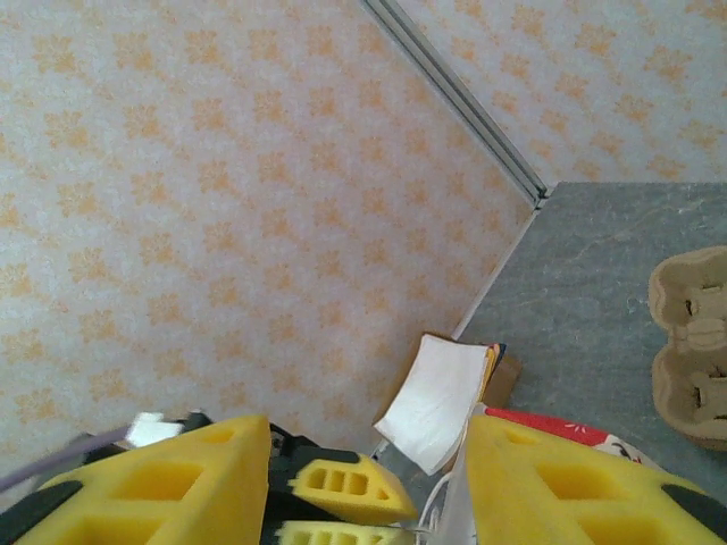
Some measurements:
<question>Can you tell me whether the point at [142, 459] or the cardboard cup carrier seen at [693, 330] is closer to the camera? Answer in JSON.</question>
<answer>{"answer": "point at [142, 459]"}</answer>
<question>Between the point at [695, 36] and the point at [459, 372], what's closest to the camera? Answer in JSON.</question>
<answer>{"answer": "point at [695, 36]"}</answer>
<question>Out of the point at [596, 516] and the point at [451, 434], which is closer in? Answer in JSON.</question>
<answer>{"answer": "point at [596, 516]"}</answer>
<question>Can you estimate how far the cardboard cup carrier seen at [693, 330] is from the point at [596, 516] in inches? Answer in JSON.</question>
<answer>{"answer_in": 21}</answer>
